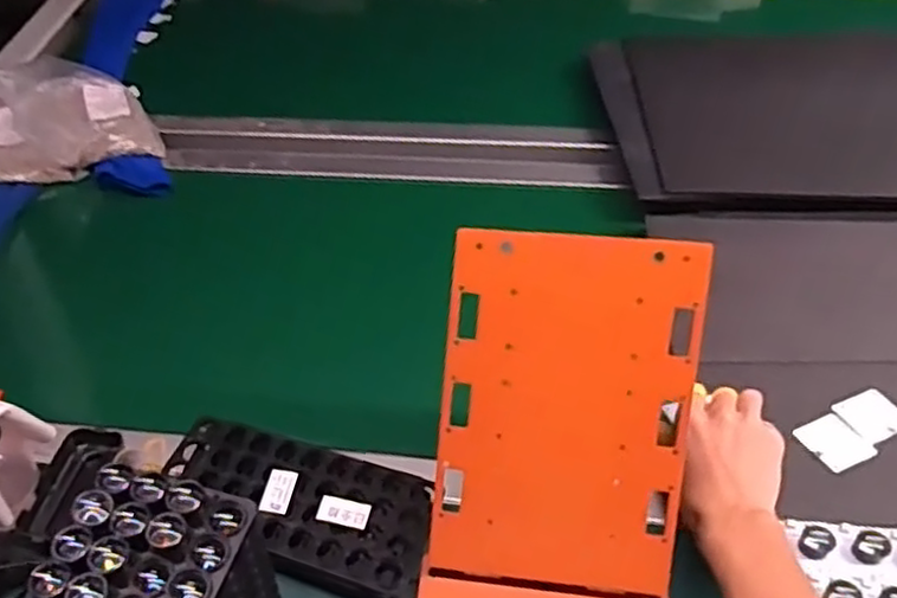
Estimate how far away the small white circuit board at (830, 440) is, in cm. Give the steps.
Edges: (793, 433), (877, 455)
True span ~ 7.3 cm
Span in the image = sqrt((877 - 793)**2 + (455 - 433)**2) = 87 px
Focal length ~ 790 px
Depth = focal length * true span / span in the image = 790 * 7.3 / 87 = 66.3 cm
